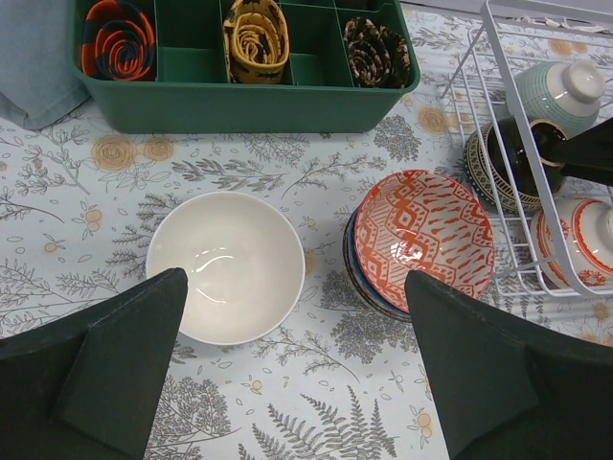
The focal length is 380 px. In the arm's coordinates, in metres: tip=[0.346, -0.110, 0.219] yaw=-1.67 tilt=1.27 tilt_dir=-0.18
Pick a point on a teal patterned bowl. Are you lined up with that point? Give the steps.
Teal patterned bowl: pixel (560, 93)
Spot straight below the gripper: (249, 327)
Error right in the picture: about 0.327 m
Error up in the picture: about 0.261 m
Picture right, in the arm's axes = (cos(yaw), sin(yaw)) = (cos(-1.67), sin(-1.67)) = (-0.099, -0.995)
Picture up, in the arm's axes = (-sin(yaw), cos(yaw)) = (0.995, -0.099)
Move = error right * picture right + error up * picture up = 0.327 * (-0.099, -0.995) + 0.261 * (0.995, -0.099) = (0.227, -0.351) m
New position = tip + move = (0.346, -0.110) + (0.227, -0.351) = (0.573, -0.461) m
Length of the move = sqrt(0.227^2 + (-0.351)^2) = 0.418 m
Lined up (within 0.02 m)? 0.418 >= 0.02, so no
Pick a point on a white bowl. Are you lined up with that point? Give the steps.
White bowl: pixel (237, 248)
Spot straight below the gripper: (249, 327)
Error right in the picture: about -0.010 m
Error up in the picture: about 0.073 m
Picture right, in the arm's axes = (cos(yaw), sin(yaw)) = (cos(-1.67), sin(-1.67)) = (-0.099, -0.995)
Picture up, in the arm's axes = (-sin(yaw), cos(yaw)) = (0.995, -0.099)
Move = error right * picture right + error up * picture up = -0.010 * (-0.099, -0.995) + 0.073 * (0.995, -0.099) = (0.074, 0.003) m
New position = tip + move = (0.346, -0.110) + (0.074, 0.003) = (0.420, -0.107) m
Length of the move = sqrt(0.074^2 + 0.003^2) = 0.074 m
Lined up (within 0.02 m)? 0.074 >= 0.02, so no
